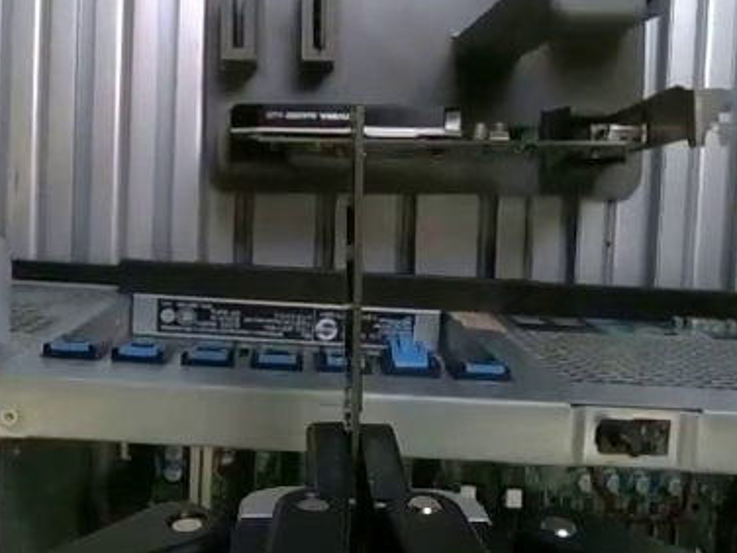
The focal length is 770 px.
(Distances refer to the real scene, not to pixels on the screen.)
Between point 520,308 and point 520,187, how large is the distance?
5.9cm

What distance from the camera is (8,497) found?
219 mm

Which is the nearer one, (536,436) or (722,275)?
(536,436)

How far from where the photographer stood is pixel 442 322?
364 mm

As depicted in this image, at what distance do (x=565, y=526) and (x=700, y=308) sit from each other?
0.300 metres

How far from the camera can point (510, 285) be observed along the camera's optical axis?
14.51 inches

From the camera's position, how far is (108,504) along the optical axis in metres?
0.343

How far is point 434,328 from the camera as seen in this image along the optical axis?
366mm

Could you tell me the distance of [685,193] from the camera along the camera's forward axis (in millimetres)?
392

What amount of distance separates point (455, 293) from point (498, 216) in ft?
0.152

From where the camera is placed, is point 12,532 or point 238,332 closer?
point 12,532

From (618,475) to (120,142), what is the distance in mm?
281

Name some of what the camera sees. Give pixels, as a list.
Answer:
- ram (351, 277)

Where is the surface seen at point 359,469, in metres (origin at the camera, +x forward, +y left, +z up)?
(0.135, 0.002, -0.033)

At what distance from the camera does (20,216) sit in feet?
1.162

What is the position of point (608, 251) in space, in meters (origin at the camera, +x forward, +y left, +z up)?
(0.391, -0.116, 0.013)

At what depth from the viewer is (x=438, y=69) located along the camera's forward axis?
36.3 centimetres

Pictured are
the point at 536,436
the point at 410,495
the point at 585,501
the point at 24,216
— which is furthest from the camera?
the point at 585,501
